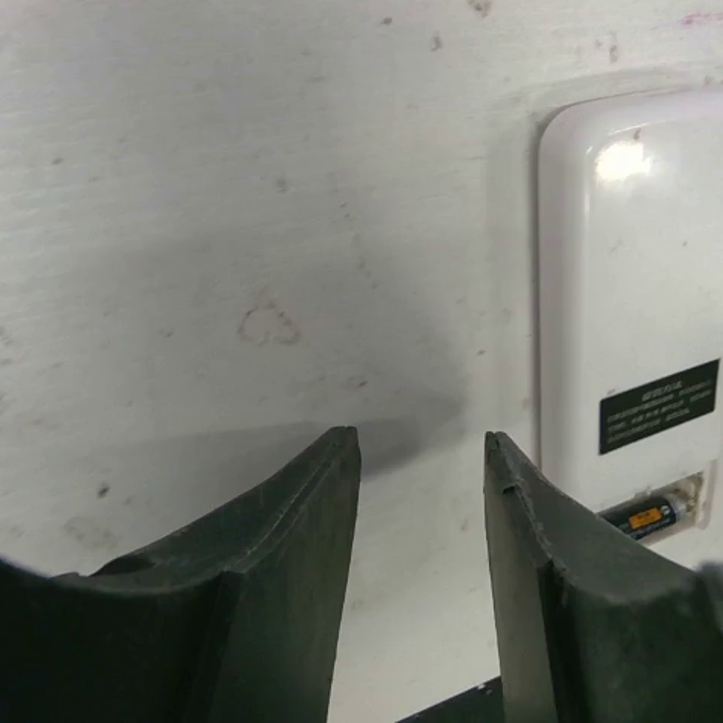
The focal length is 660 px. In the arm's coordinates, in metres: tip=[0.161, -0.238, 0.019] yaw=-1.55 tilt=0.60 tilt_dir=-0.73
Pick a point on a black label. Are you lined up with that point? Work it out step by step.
Black label: pixel (667, 403)
Where the gripper would land if lowered vertically: (401, 417)
Gap right in the image ≈ 0.065 m
Gap up in the image ≈ -0.002 m
Image right, in the arm's axes = (cos(yaw), sin(yaw)) = (cos(-1.55), sin(-1.55)) = (0.021, -1.000)
Image up, in the arm's axes = (-sin(yaw), cos(yaw)) = (1.000, 0.021)
Move = gap right · image right + gap up · image up = 0.065 · (0.021, -1.000) + (-0.002) · (1.000, 0.021) = (-0.001, -0.065) m
New position = tip + move = (0.161, -0.238) + (-0.001, -0.065) = (0.160, -0.303) m
Length of the move = √((-0.001)² + (-0.065)²) = 0.065 m
Lined up (within 0.02 m)? 0.065 ≥ 0.02, so no
